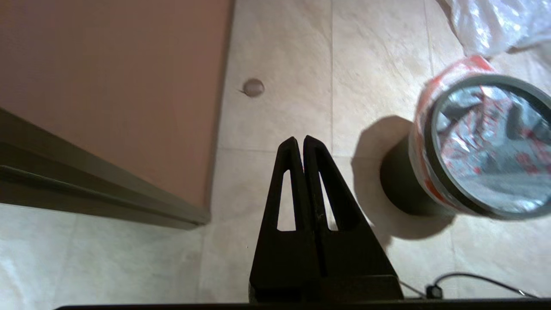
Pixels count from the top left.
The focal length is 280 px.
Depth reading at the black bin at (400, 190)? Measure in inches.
24.7
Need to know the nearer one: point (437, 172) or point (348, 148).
point (437, 172)
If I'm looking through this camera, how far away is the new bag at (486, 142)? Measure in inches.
22.0
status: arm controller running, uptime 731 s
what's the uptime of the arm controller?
the uptime is 731 s.
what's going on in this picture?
a black gripper points out over a pale tiled floor, with a dark bin lined with a plastic bag on the right, a brown panel on the left and a small round thing on the floor between them.
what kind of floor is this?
pale, light-coloured tiles
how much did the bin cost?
i can't tell its price from a photo.
